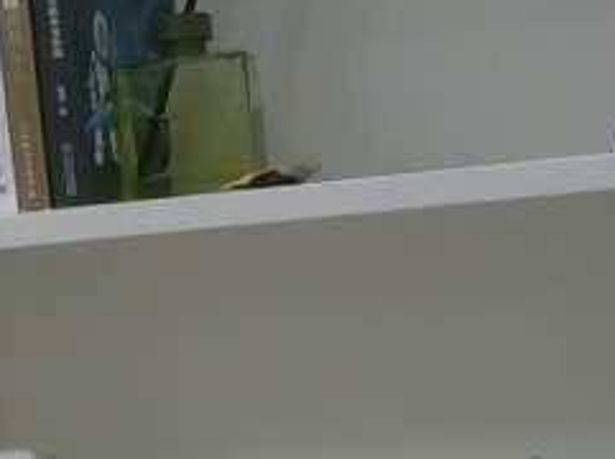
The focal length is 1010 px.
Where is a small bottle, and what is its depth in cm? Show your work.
Location: (185, 105)
Edges: (115, 110), (255, 97)
Span in pixels = √((255 - 115)² + (110 - 97)²) = 141 px
Real span ≈ 9.1 cm
Depth = focal length × real span / span in pixels = 1010 × 9.1 / 141 = 65.2 cm
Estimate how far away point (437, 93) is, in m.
0.736
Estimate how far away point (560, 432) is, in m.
0.741
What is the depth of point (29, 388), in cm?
80.2
